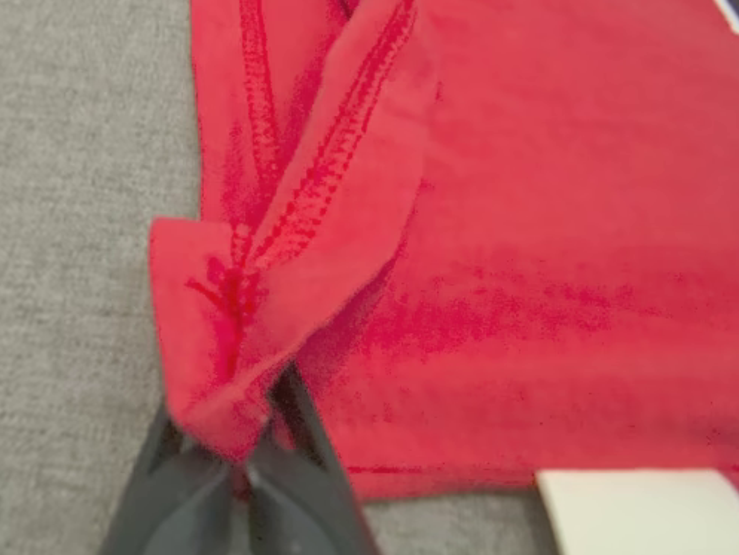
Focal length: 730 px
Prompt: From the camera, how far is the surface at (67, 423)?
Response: about 0.098 metres

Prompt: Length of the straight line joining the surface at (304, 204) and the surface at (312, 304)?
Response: about 0.024 metres

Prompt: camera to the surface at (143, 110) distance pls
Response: about 0.145 metres

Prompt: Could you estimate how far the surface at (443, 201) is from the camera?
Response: about 0.136 metres

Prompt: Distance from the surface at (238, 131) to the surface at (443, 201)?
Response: about 0.042 metres

